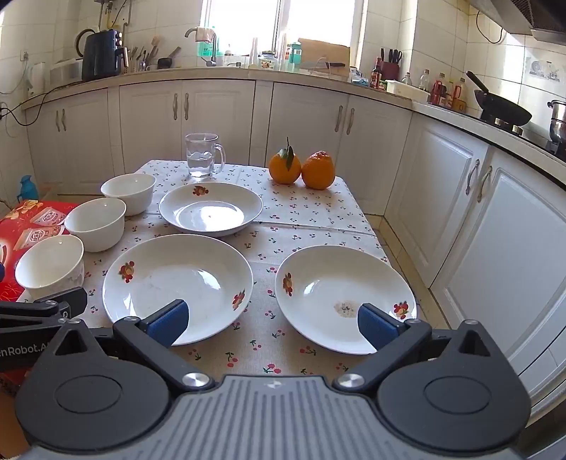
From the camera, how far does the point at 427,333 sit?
7.4 centimetres

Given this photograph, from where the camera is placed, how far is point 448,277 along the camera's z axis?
891 millimetres

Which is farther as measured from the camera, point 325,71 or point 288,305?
point 325,71

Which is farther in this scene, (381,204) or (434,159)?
(381,204)

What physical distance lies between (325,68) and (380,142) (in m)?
0.607

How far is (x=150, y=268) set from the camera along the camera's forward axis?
1.062 feet

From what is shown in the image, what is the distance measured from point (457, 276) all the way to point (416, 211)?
1.419 ft

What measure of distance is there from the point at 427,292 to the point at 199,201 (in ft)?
3.364

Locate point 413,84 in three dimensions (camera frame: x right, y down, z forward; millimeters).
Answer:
(841, -957, 1219)

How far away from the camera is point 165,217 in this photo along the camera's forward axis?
39.8 cm

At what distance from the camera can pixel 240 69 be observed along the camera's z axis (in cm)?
102.7

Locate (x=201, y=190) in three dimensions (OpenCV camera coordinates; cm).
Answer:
(-14.4, -10.4, 50.3)

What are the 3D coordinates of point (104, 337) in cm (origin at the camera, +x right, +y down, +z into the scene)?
(-5.8, 3.2, 7.3)

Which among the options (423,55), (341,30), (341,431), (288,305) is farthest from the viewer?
(341,30)

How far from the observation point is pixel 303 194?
1.934 feet

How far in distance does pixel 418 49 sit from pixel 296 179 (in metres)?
1.415

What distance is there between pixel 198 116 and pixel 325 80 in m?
0.648

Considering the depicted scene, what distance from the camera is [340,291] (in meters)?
0.340

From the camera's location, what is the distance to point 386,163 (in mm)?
1333

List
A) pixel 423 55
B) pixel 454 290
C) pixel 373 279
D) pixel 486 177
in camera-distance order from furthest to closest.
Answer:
pixel 423 55, pixel 454 290, pixel 486 177, pixel 373 279

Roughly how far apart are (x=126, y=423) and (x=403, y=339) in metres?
0.078

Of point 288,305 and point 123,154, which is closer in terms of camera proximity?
point 288,305

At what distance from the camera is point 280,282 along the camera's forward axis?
1.016 ft
